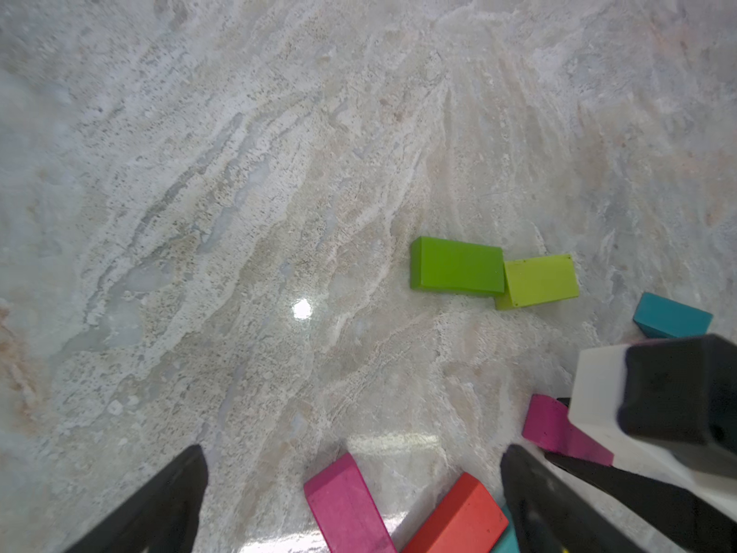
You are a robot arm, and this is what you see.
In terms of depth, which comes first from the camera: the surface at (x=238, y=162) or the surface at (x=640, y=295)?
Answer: The surface at (x=238, y=162)
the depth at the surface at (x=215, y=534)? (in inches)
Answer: Approximately 5.7in
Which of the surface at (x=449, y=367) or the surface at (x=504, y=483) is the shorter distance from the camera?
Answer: The surface at (x=504, y=483)
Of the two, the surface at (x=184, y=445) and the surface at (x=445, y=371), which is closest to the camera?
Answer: The surface at (x=184, y=445)
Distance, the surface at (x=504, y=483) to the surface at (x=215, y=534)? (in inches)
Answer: Approximately 5.5in
